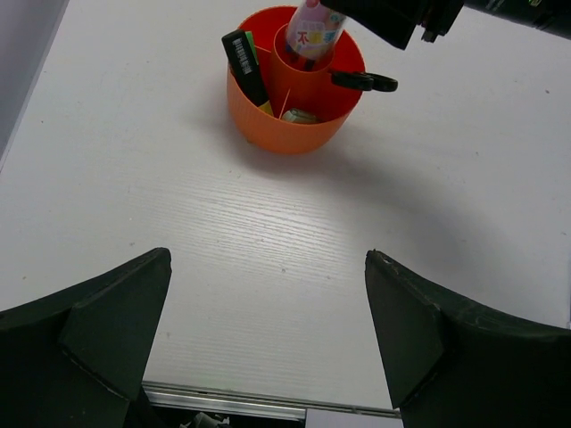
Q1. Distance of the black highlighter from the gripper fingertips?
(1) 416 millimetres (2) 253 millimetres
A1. (2)

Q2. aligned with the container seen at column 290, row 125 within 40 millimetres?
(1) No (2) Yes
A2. (1)

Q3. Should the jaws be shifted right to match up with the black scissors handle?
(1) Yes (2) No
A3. (1)

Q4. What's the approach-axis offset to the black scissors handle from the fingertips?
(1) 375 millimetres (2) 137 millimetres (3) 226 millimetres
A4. (3)

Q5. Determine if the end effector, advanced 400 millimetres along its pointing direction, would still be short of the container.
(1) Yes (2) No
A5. (2)

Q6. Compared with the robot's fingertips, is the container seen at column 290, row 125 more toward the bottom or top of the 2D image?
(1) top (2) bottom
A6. (1)

